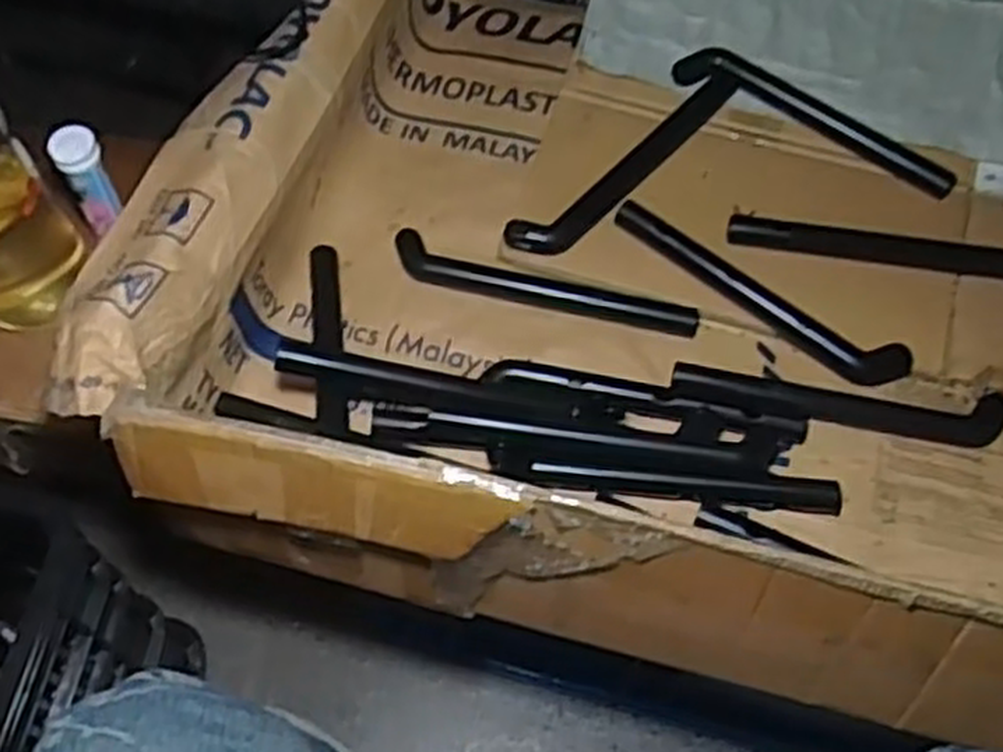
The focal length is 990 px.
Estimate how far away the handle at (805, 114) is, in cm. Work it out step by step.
Edge pixels: (677, 60), (955, 182)
Physical size ≈ 25.4 cm
Size in pixels = √((955 − 677)² + (182 − 60)²) = 304 px
Depth = focal length × physical size / size in pixels = 990 × 25.4 / 304 = 82.7 cm
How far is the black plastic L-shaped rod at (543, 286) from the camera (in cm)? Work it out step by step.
Edge pixels: (396, 249), (696, 334)
Physical size ≈ 24.7 cm
Size in pixels = √((696 − 396)² + (334 − 249)²) = 312 px
Depth = focal length × physical size / size in pixels = 990 × 24.7 / 312 = 78.4 cm
